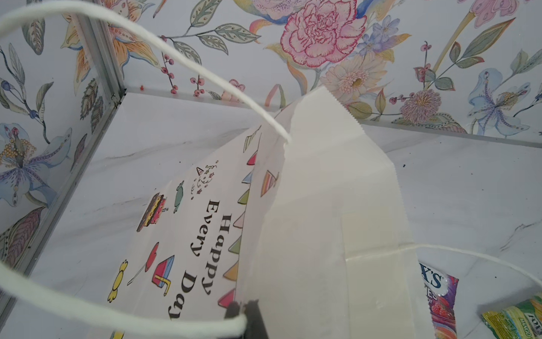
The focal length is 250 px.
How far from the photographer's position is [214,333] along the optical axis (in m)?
0.08

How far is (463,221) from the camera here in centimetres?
51.3

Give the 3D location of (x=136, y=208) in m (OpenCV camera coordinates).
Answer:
(-0.223, 0.060, 0.395)

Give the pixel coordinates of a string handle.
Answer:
(2, 266)

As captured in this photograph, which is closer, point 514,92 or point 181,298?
point 181,298

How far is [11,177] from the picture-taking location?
1.092 ft

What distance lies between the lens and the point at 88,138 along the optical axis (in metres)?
0.51

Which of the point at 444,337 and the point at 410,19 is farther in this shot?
the point at 410,19

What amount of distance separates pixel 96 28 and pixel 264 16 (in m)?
0.33

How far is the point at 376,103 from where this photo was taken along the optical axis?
64.9 centimetres

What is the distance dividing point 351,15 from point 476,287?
1.591 feet

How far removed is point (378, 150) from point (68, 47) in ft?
1.77

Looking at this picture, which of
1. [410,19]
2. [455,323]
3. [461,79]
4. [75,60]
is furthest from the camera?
[461,79]

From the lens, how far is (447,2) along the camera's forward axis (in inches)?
19.68

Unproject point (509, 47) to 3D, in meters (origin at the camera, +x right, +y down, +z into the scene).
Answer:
(0.474, -0.228, 0.568)

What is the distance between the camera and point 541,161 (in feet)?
2.18

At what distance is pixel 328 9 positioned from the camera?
0.49m
